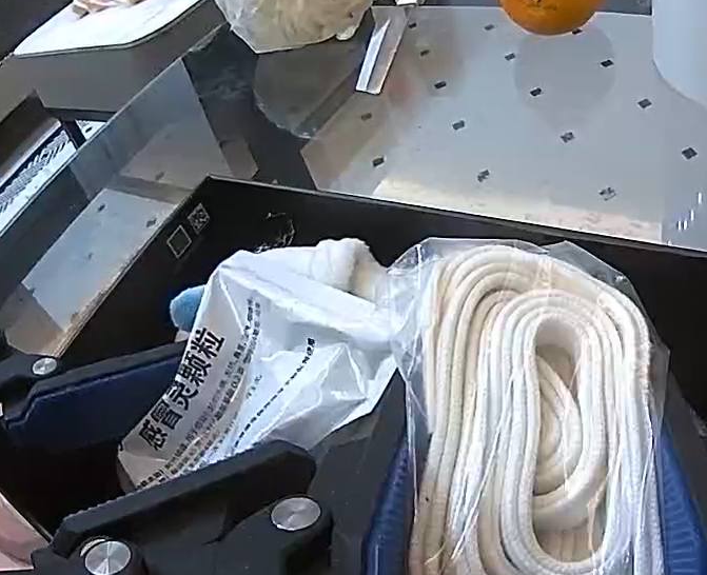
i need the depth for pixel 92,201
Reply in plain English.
0.389 m from the camera.

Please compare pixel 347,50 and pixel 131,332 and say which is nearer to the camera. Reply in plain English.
Pixel 131,332, it seems.

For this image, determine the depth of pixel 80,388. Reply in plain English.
The depth is 0.145 m.

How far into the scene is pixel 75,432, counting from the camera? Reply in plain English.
It's roughly 0.147 m from the lens.

